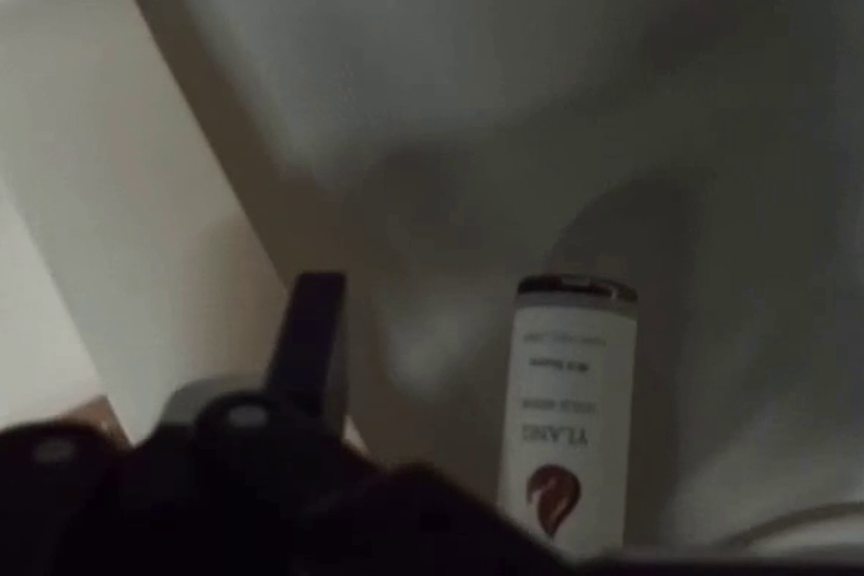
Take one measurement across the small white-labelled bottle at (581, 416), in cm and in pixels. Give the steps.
Actual size ≈ 2.3 cm
Endpoints: (505, 412), (629, 419)
Size in pixels = sqrt((629 - 505)^2 + (419 - 412)^2) = 124 px
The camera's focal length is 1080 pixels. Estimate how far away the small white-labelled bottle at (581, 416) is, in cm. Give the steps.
Depth = focal length * actual size / size in pixels = 1080 * 2.3 / 124 = 20.0 cm
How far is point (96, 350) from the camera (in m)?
0.187
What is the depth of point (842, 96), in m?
0.243
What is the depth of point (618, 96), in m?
0.238
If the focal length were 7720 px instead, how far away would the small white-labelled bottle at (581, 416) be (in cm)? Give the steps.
Depth = focal length * actual size / size in pixels = 7720 * 2.3 / 124 = 143.2 cm
